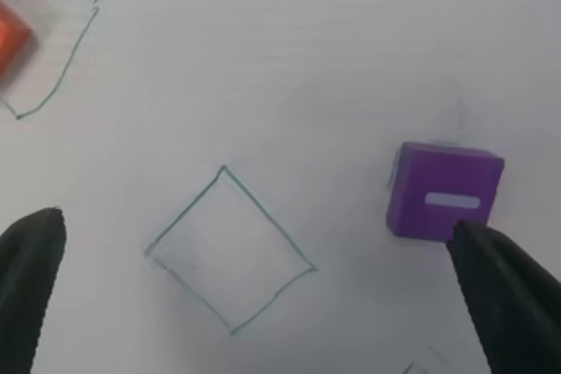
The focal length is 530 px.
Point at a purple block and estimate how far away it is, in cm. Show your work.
Pixel: (444, 185)
Endpoints: (393, 185), (493, 202)
Apparent size = sqrt((493 - 393)^2 + (202 - 185)^2) = 101 px
Physical size ≈ 3.1 cm
Depth = focal length * physical size / apparent size = 530 * 3.1 / 101 = 16.3 cm
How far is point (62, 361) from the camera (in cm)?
22.7
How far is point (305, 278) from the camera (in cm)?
20.3
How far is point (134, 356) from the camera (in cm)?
22.4
